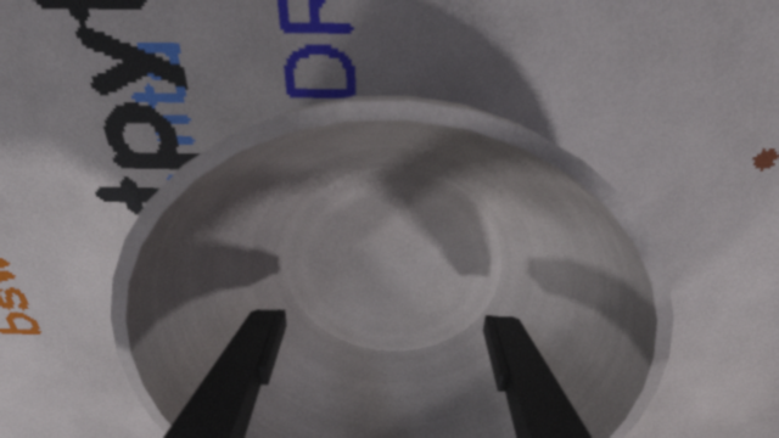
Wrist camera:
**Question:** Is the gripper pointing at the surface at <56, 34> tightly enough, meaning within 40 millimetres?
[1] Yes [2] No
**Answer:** [2] No

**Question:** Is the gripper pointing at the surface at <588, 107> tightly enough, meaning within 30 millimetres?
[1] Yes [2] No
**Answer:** [2] No

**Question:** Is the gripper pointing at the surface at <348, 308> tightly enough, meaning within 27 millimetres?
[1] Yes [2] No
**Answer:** [1] Yes

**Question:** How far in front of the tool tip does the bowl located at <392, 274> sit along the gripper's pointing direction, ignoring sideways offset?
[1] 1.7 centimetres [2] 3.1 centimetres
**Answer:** [1] 1.7 centimetres

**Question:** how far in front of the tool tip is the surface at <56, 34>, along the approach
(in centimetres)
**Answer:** 2.3 centimetres

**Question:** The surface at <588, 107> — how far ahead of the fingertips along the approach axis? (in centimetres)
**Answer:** 2.0 centimetres

